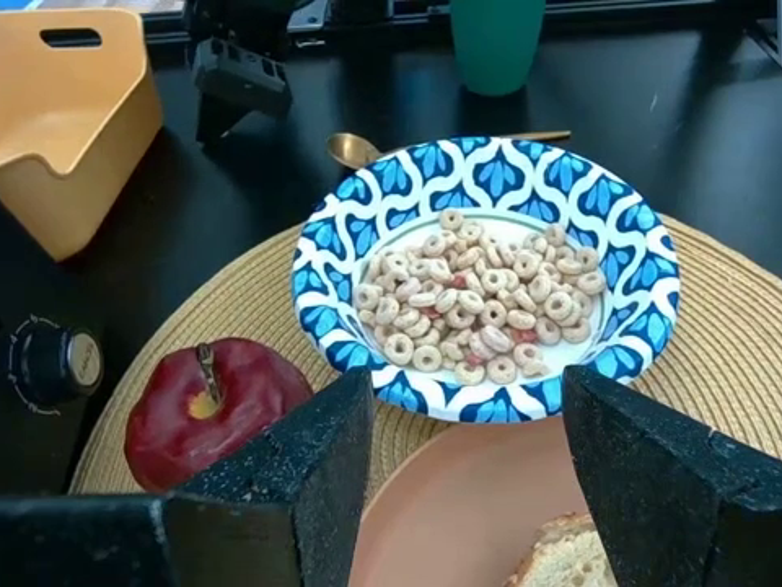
Relative to the small red apple near [212, 400], is a leftward gripper move in the camera view a move toward or away from it?
A: toward
B: away from
A
Which side edge of the frame is the blue-and-white dish near [629, 245] closest to: right or left?
A: left
B: right
B
